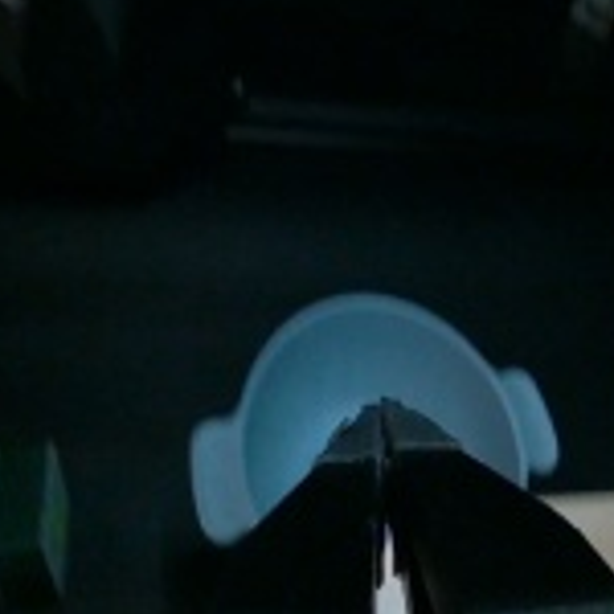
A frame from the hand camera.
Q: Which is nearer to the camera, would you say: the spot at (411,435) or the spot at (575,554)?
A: Should be the spot at (575,554).
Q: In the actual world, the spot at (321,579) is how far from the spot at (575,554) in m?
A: I get 0.032 metres.
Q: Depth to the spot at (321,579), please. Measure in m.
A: Looks like 0.079 metres.
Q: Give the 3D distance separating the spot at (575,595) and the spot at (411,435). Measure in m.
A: That's roughly 0.050 metres.
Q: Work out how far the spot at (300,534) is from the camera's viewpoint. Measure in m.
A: About 0.089 metres.
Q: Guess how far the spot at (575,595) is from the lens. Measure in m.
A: Roughly 0.071 metres from the viewpoint.
